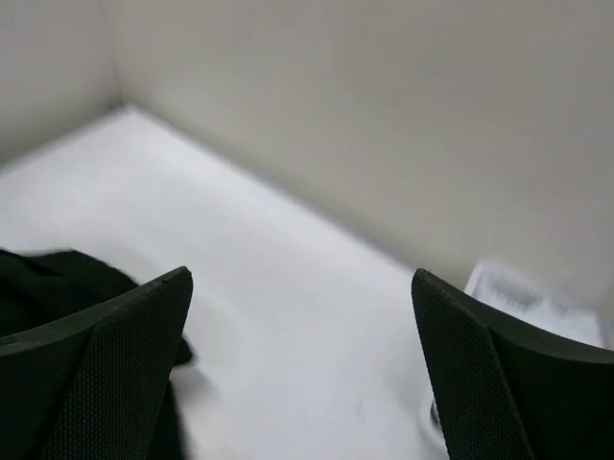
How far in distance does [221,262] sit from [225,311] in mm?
102

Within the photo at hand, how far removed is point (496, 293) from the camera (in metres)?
0.68

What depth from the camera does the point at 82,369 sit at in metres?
0.08

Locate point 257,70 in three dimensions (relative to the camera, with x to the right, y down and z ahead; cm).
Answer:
(-10.6, -28.7, 68.6)

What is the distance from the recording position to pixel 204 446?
507 mm

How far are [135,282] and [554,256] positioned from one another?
68.7 cm

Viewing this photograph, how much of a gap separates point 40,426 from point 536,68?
56.2 centimetres

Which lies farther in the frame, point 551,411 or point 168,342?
point 168,342

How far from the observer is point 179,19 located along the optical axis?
70.8 cm

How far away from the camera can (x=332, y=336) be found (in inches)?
25.27

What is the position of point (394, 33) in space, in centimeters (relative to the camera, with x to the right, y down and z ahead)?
(11.1, -27.2, 52.2)

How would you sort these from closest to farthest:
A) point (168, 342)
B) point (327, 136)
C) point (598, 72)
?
point (168, 342) < point (598, 72) < point (327, 136)

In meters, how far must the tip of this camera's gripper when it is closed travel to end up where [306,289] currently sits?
0.55

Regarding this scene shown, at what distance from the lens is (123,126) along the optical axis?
2.901ft

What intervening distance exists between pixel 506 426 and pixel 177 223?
0.73 meters

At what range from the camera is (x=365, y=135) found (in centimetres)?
65.3

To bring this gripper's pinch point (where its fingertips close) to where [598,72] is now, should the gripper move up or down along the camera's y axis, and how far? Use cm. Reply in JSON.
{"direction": "up", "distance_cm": 20.1}

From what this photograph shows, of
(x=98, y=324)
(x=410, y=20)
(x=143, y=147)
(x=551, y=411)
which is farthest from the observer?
(x=143, y=147)

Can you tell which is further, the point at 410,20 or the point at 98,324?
the point at 410,20

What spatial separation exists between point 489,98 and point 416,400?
468mm

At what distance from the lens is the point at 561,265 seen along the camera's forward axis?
24.17 inches

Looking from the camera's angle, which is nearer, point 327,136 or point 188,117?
point 327,136

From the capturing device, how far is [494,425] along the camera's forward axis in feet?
0.26

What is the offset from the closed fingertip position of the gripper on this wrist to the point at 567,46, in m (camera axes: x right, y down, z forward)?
(0.300, -0.231, 0.286)

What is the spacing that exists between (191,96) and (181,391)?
1.978 ft

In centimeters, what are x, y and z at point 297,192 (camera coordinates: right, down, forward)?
(-3.9, -7.8, 83.6)

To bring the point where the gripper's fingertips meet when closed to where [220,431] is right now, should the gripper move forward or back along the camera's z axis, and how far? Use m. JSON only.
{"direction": "forward", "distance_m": 0.372}
